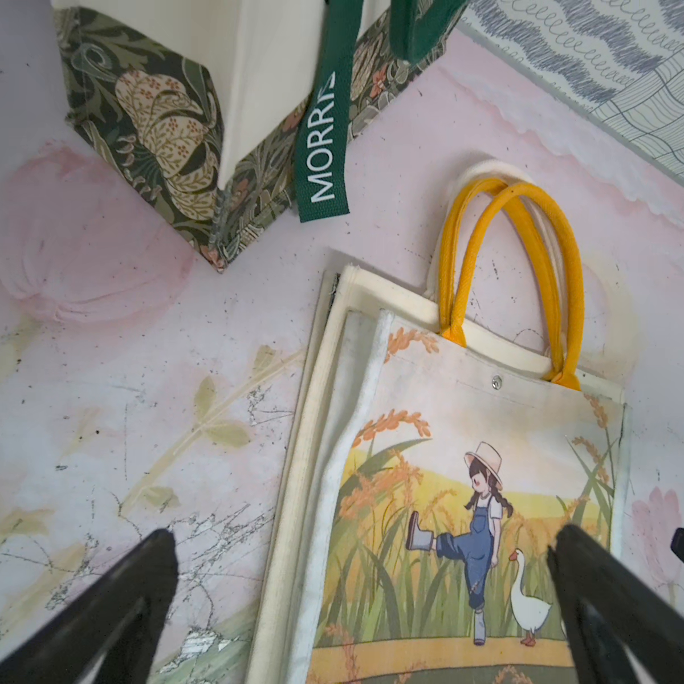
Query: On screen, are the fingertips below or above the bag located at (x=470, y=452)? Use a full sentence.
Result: The fingertips appear below the bag located at (x=470, y=452) in the picture.
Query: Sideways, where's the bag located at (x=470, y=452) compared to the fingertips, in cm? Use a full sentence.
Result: The lateral offset of the bag located at (x=470, y=452) from the gripper fingertips is 9 centimetres right.
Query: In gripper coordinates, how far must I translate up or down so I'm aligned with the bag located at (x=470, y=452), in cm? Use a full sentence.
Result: The up/down move of the end effector in its own frame that lines it up with the bag located at (x=470, y=452) is 14 centimetres down.
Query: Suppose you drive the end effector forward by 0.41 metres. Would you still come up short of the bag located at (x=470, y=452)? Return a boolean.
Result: false
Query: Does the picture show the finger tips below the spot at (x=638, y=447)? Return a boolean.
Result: True.
